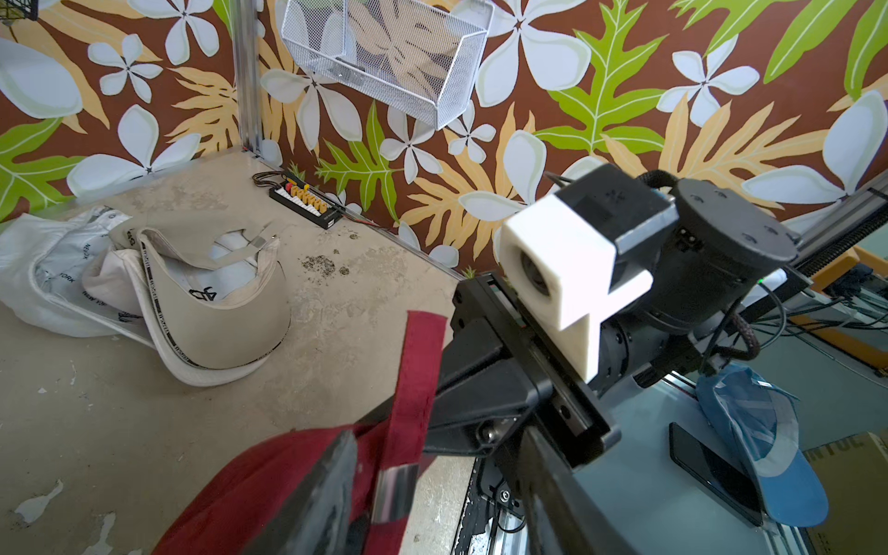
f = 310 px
### Right or left — which way should the gripper go to line up with the buckle at (393, 490)?
Left

### Looking through the camera, how would the loose red strap at (418, 375) have to move, left/right, up/down and forward/back, to end up at the buckle at (393, 490)?
1.0 cm left, 4.2 cm down, 0.1 cm forward

